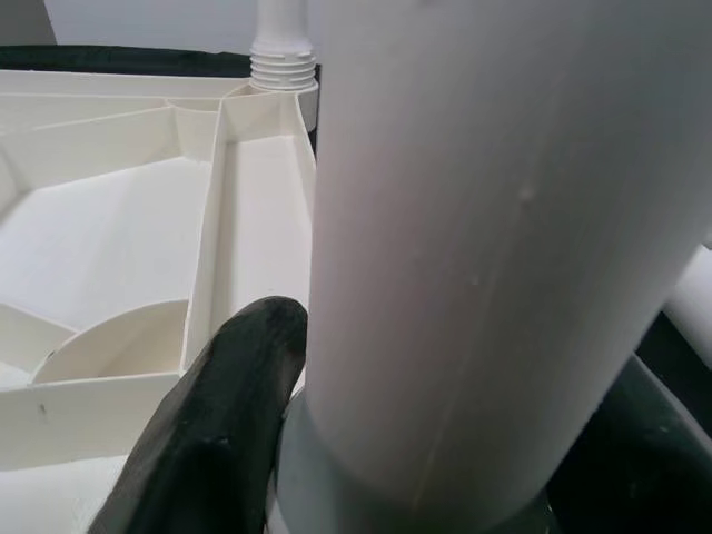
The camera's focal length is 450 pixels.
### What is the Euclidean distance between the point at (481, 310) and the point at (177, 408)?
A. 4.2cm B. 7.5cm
A

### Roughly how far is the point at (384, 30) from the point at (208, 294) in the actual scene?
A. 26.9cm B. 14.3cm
B

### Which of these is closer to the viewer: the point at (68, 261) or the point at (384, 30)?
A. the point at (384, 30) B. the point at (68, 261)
A

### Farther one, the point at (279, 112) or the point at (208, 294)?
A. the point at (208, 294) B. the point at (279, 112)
B

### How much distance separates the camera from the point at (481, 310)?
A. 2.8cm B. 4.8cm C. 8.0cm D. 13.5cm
B

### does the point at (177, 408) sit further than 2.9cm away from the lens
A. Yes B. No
A

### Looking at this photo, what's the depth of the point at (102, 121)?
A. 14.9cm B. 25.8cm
B

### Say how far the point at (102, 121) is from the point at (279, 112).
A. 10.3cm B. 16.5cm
A

